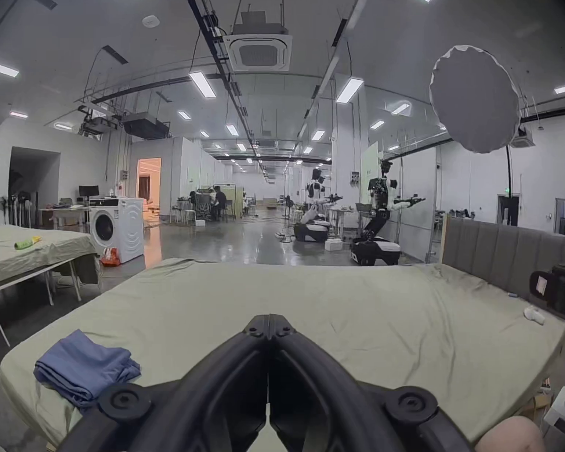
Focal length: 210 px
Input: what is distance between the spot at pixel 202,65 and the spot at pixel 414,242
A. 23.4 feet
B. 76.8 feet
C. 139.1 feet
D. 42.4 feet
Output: A
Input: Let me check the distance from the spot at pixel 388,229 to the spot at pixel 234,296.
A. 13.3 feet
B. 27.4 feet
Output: A
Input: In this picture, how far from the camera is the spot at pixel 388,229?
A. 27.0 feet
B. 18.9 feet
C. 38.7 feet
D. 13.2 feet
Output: D
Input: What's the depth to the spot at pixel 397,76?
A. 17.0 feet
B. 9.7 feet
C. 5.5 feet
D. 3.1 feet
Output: A
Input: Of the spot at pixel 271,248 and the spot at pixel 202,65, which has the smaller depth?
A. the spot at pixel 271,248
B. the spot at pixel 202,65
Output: A
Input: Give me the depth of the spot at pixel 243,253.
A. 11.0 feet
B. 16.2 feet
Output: A
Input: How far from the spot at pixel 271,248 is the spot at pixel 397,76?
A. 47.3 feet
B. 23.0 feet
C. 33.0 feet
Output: B
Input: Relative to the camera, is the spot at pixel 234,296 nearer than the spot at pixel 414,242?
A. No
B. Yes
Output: B
